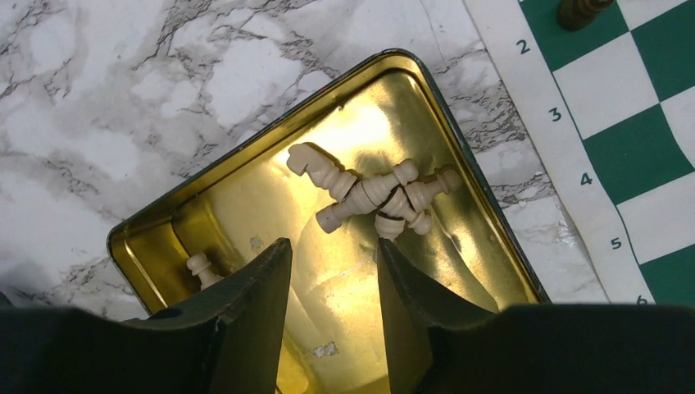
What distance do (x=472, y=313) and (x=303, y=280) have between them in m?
0.15

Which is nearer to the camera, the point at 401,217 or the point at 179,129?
the point at 401,217

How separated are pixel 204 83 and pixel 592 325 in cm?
21.5

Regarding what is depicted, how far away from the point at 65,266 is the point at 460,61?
28.5 centimetres

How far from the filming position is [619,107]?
17.1 centimetres

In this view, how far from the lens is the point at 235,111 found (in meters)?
0.20

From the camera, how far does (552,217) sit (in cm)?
18.7

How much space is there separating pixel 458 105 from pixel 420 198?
5.2cm

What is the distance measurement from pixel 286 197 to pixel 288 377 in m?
0.12

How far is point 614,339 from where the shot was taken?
3.3cm

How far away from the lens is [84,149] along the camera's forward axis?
0.729 feet

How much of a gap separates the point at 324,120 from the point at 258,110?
0.04 metres

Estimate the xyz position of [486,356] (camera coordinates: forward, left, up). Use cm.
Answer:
(4.1, -1.6, -1.8)

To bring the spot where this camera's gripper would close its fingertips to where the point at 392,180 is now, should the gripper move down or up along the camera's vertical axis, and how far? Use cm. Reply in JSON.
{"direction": "up", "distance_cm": 2.9}

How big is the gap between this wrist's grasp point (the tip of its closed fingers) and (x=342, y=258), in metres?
0.06

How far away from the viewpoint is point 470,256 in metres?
0.20

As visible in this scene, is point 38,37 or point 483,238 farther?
point 38,37

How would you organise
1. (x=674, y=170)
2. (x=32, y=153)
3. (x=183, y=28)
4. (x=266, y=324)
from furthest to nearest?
(x=32, y=153)
(x=183, y=28)
(x=674, y=170)
(x=266, y=324)

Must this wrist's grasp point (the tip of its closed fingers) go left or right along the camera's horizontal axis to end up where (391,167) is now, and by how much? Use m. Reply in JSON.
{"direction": "right", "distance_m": 0.029}

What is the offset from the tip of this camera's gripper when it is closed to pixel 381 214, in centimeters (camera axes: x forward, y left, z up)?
(3.9, -2.3, 1.2)

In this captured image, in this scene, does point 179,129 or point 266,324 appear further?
point 179,129

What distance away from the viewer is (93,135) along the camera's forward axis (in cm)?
21.9

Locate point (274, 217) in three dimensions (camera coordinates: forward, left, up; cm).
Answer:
(20.8, 4.5, -0.9)

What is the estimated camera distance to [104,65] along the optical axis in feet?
0.69

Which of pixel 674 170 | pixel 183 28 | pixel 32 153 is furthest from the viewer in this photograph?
pixel 32 153

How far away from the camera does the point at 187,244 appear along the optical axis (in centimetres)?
21.9

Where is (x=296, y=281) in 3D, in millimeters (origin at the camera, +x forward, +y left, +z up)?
(214, 33, -48)
